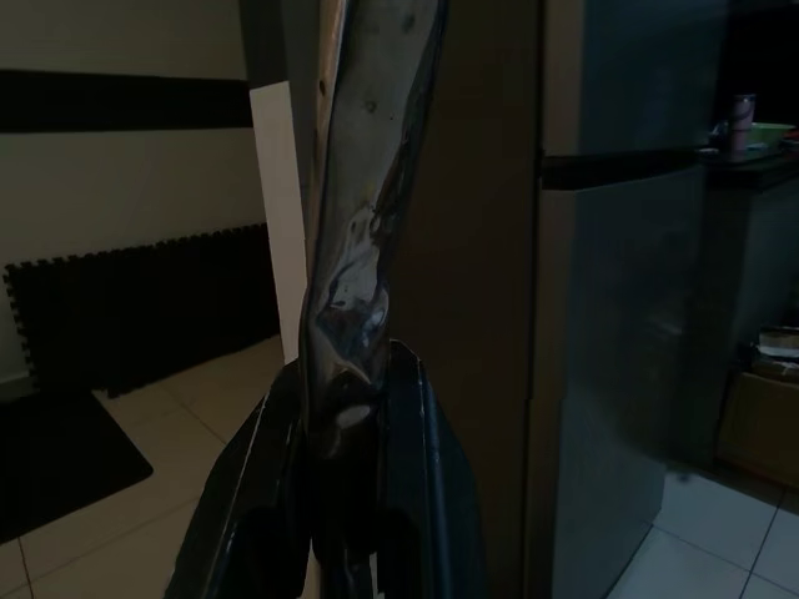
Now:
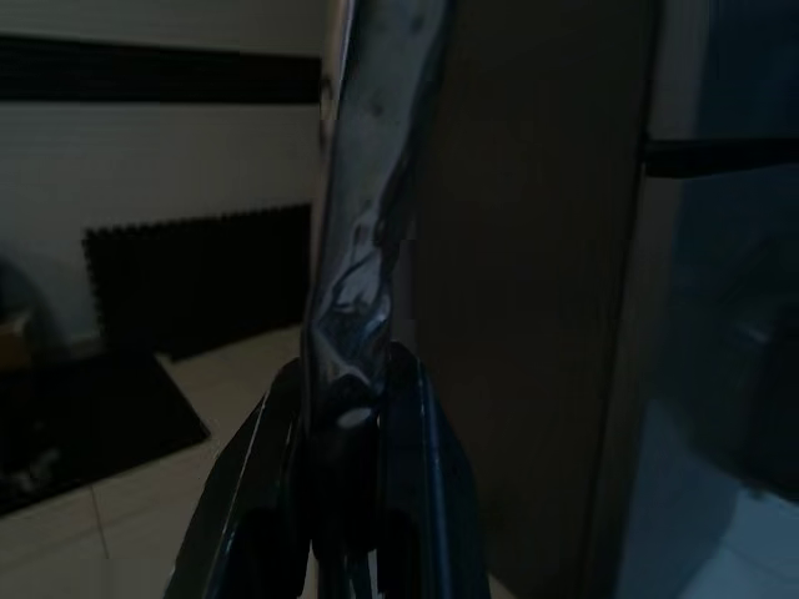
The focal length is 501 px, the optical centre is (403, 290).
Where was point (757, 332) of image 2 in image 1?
[666, 326]
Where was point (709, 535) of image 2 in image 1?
[641, 521]
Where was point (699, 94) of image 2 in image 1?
[581, 113]
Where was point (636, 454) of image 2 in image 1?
[558, 450]
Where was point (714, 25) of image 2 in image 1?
[587, 52]
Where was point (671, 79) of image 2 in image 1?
[556, 100]
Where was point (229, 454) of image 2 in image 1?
on the gripper
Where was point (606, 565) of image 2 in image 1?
[542, 560]
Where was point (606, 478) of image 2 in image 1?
[534, 476]
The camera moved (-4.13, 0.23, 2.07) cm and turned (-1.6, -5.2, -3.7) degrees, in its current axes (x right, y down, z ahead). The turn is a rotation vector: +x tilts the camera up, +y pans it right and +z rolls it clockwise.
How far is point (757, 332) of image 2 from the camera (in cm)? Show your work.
Same point in image 1: (666, 326)
Lens distortion: small
Corrected for the turn = (666, 326) rotated by (1.6, 5.2, 3.7) degrees = (724, 333)
Parallax in x = 724 − 757 = -33 px
Pixels from centre = 724 − 403 = 321 px
Depth = (focal length × move right − pixels from centre × move ahead) ÷ parallax = (501 × (-4.13) − 321 × 2.07) ÷ (-33) = (-2069.13 − 664.47) ÷ (-33) = -2733.6 ÷ (-33) = 82.8 cm
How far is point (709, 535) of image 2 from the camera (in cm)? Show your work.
Same point in image 1: (641, 521)
Lens distortion: small
Corrected for the turn = (641, 521) rotated by (1.6, 5.2, 3.7) degrees = (680, 532)
Parallax in x = 680 − 709 = -29 px
Pixels from centre = 680 − 403 = 277 px
Depth = (focal length × move right − pixels from centre × move ahead) ÷ parallax = (501 × (-4.13) − 277 × 2.07) ÷ (-29) = (-2069.13 − 573.39) ÷ (-29) = -2642.52 ÷ (-29) = 91.1 cm
